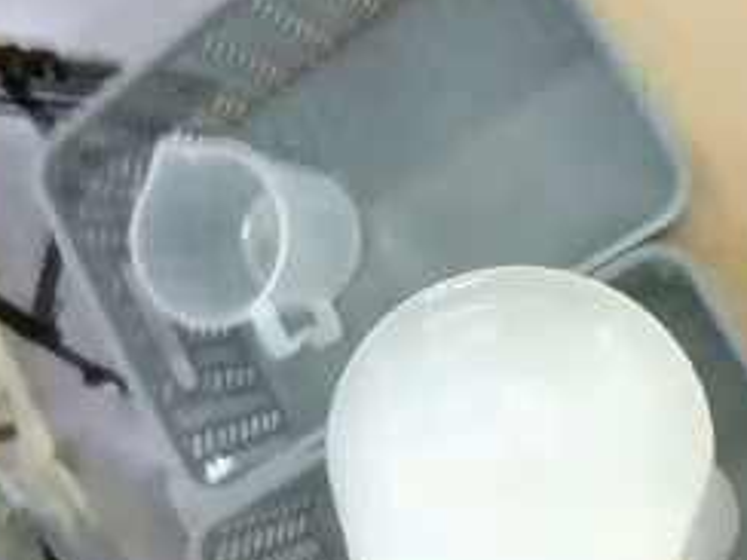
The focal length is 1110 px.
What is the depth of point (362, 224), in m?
0.66
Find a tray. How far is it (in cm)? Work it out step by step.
Location: (414, 56)
Endpoints: (99, 311), (587, 13)
Apparent span = √((587 − 99)² + (311 − 13)²) = 572 px
True span ≈ 32.1 cm
Distance from the camera = focal length × true span / apparent span = 1110 × 32.1 / 572 = 62.3 cm
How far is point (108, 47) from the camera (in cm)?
178.9
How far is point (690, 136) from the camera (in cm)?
59.6
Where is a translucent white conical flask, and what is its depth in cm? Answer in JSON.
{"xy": [515, 414], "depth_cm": 19.2}
